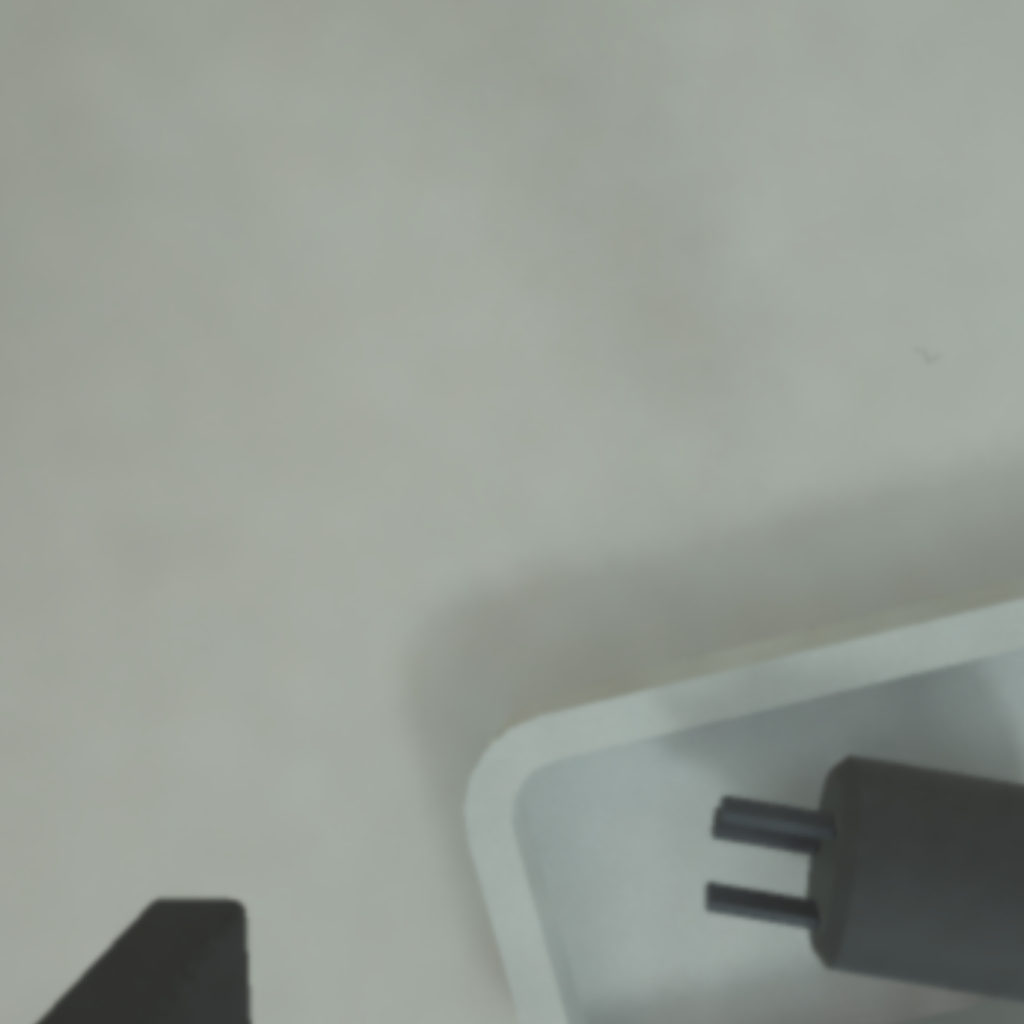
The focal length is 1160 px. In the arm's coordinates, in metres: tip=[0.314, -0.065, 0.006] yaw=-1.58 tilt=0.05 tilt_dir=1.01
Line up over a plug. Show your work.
Plug: pixel (930, 877)
Spot straight below the gripper: (678, 811)
Gap right in the picture ≈ 0.033 m
Gap up in the picture ≈ 0.002 m
Picture right, in the arm's axes = (cos(yaw), sin(yaw)) = (cos(-1.58), sin(-1.58)) = (-0.009, -1.000)
Picture up, in the arm's axes = (-sin(yaw), cos(yaw)) = (1.000, -0.009)
Move = gap right · picture right + gap up · picture up = 0.033 · (-0.009, -1.000) + 0.002 · (1.000, -0.009) = (0.002, -0.033) m
Target = tip + move = (0.314, -0.065) + (0.002, -0.033) = (0.316, -0.098) m
Length of the move = √(0.002² + (-0.033)²) = 0.033 m
Lined up to begin with (within 0.02 m)? 0.033 ≥ 0.02, so no
